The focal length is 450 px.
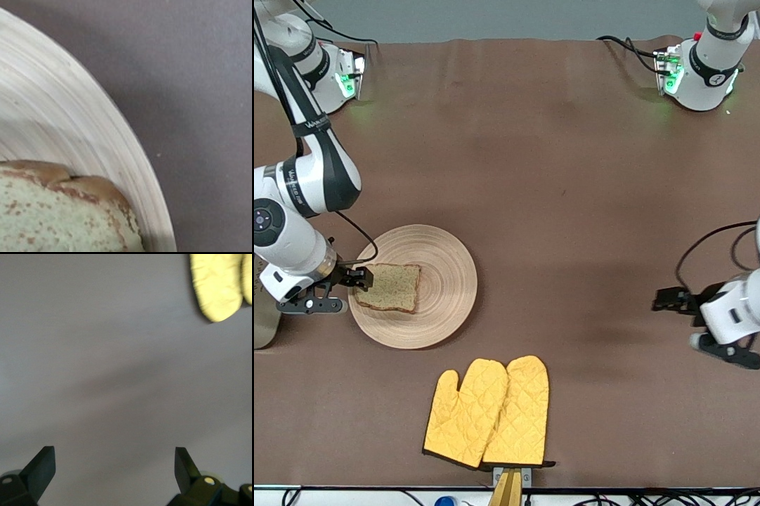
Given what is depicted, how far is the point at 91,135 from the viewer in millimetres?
209

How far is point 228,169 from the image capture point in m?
0.24

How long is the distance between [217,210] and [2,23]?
0.15m

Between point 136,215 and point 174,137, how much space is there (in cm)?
5.2

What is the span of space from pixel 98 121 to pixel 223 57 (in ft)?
0.26

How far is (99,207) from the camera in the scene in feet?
0.65

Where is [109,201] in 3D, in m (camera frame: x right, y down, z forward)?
(-0.007, 0.034, 0.200)

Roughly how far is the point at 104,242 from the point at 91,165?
0.04m

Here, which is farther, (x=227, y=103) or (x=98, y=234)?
(x=227, y=103)

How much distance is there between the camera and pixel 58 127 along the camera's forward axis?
0.21 meters

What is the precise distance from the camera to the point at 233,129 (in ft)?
0.78

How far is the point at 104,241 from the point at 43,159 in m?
0.05

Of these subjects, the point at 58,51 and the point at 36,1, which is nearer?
the point at 58,51

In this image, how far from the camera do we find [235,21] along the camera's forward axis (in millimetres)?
232

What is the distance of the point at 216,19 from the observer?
0.763 feet

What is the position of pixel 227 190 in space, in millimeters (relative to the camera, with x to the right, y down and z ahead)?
(56, 35, 242)

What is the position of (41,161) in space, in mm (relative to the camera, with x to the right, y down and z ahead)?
(-42, 18, 225)

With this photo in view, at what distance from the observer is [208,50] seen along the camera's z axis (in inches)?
9.24

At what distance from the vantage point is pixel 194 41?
235 millimetres

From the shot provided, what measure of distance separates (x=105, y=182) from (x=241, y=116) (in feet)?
0.27
